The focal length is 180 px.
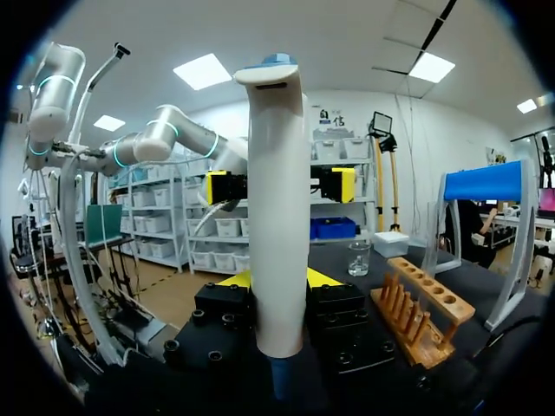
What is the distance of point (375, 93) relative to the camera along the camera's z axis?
2.247 metres

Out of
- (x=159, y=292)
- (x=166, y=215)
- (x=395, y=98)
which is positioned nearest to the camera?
(x=159, y=292)

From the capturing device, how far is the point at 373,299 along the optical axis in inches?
12.14

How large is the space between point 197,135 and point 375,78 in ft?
8.579

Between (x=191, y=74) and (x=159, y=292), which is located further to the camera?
(x=191, y=74)

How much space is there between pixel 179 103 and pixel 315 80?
217.3 cm

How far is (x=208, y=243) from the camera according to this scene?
8.116ft

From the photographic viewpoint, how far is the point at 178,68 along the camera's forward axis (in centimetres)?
147.3

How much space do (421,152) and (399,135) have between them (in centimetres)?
46.4

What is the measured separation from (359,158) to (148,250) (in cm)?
341.2

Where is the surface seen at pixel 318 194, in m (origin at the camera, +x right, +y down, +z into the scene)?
(0.401, -0.089, 1.933)

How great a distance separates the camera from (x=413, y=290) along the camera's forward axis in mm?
300

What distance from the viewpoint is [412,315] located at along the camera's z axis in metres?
0.167

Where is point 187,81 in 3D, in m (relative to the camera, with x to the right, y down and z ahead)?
(-1.236, -1.614, 1.792)

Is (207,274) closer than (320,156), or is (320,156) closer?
(320,156)

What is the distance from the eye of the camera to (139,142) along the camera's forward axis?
417mm

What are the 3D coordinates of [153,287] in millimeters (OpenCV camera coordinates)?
(-1549, 1022, 1637)

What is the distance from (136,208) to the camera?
2343 mm

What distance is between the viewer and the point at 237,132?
2.599 meters

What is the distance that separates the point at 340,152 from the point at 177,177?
2.219 metres

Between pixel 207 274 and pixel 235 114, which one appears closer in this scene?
pixel 207 274

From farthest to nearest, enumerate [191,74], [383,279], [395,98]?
[395,98] > [191,74] > [383,279]

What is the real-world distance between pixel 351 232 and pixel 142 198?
120.42 inches
